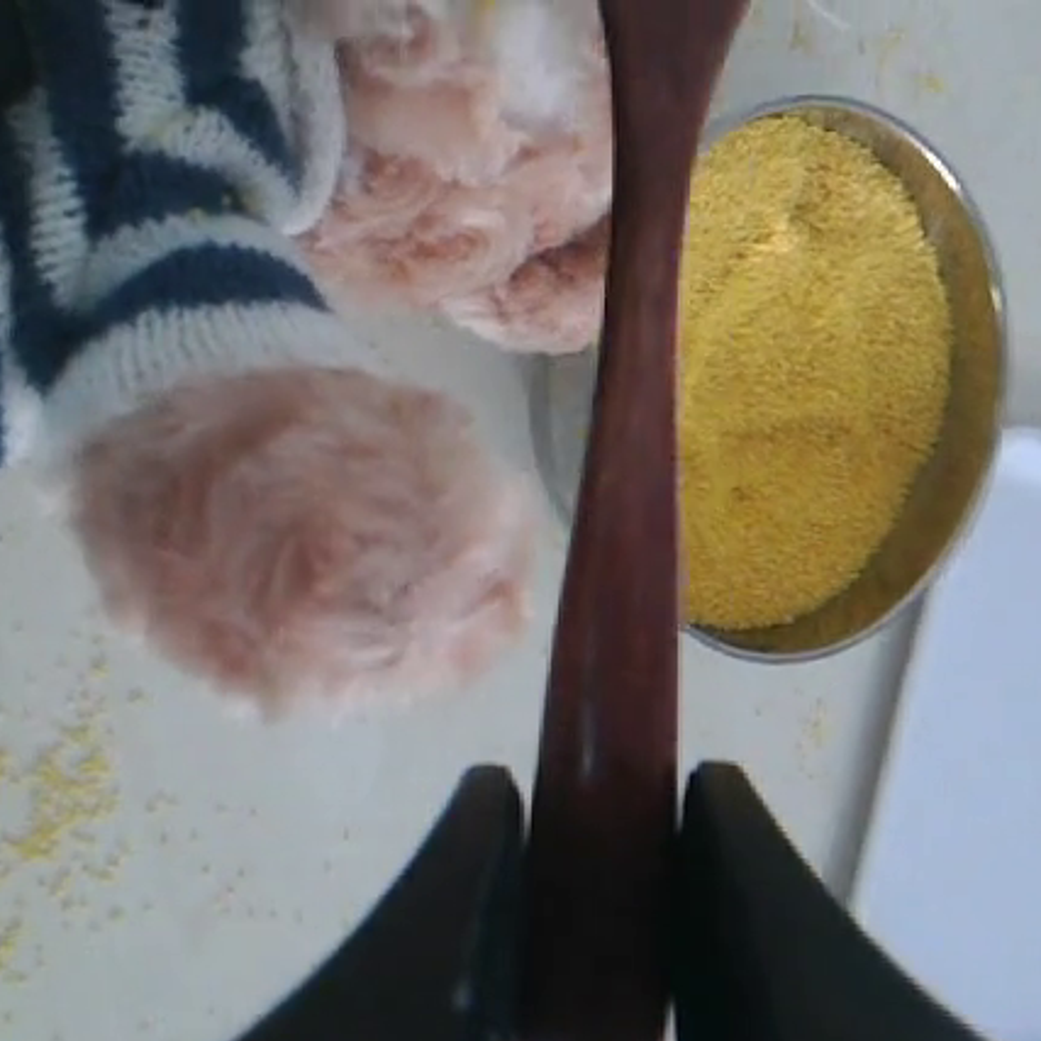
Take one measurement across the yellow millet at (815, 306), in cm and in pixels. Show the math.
Physical size: about 12.7 cm
Endpoints: (815, 125), (815, 608)
Size in the image = 608 - 125 = 483 px
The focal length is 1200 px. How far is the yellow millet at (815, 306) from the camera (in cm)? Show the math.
Depth = focal length * physical size / size in the image = 1200 * 12.7 / 483 = 31.6 cm
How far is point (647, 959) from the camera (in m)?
0.102
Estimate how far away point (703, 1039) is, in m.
0.095
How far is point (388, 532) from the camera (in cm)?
12.8
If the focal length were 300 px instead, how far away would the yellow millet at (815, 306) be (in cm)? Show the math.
Depth = focal length * physical size / size in the image = 300 * 12.7 / 483 = 7.9 cm
